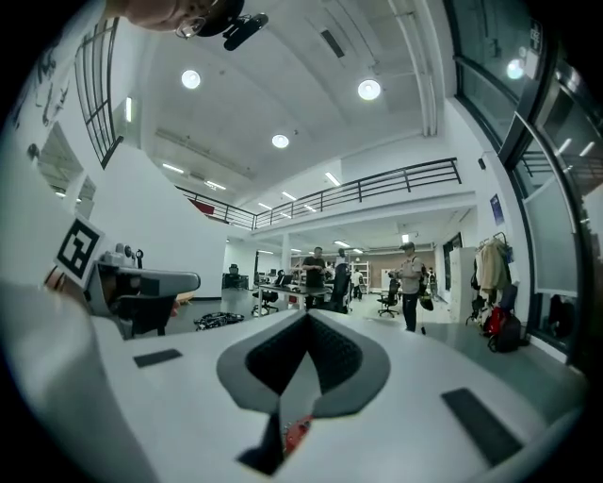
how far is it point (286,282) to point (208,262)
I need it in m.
2.546 meters
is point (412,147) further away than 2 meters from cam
yes
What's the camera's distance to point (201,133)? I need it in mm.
4215 millimeters
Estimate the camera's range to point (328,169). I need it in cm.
585.0 centimeters
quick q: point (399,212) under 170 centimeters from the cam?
no
